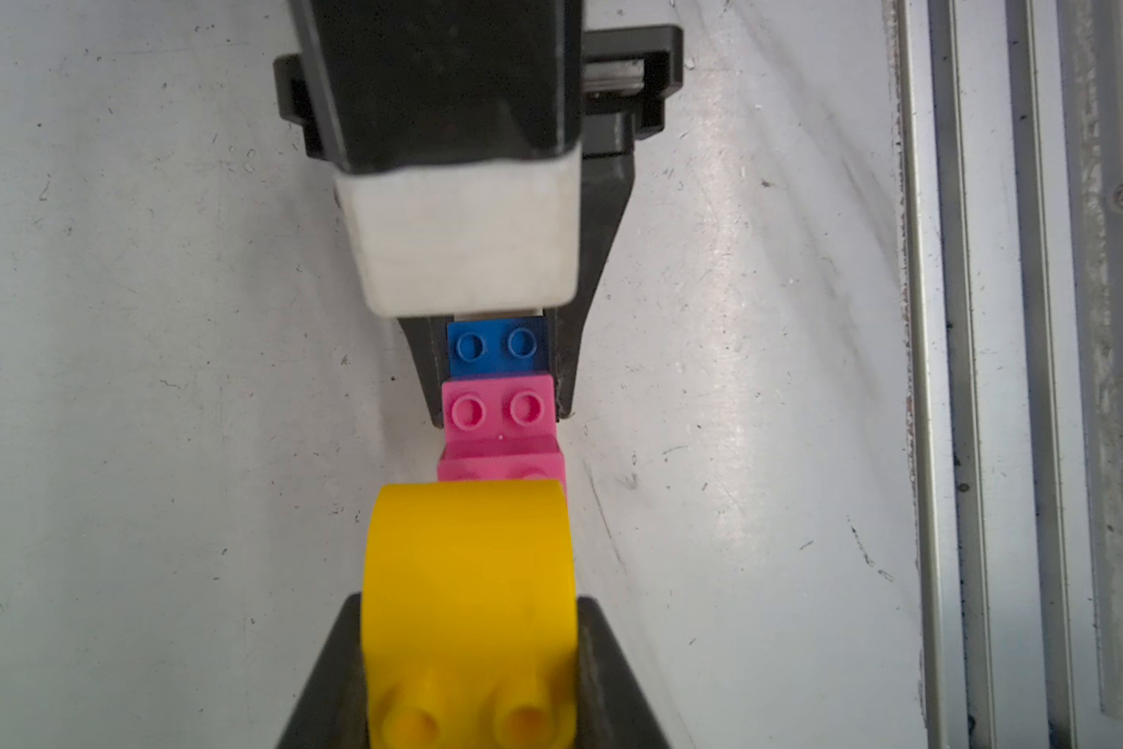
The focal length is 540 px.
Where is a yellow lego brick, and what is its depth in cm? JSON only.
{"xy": [470, 560], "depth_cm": 8.0}
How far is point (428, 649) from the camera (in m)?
0.077
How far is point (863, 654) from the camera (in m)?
0.204
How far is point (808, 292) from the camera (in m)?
0.206
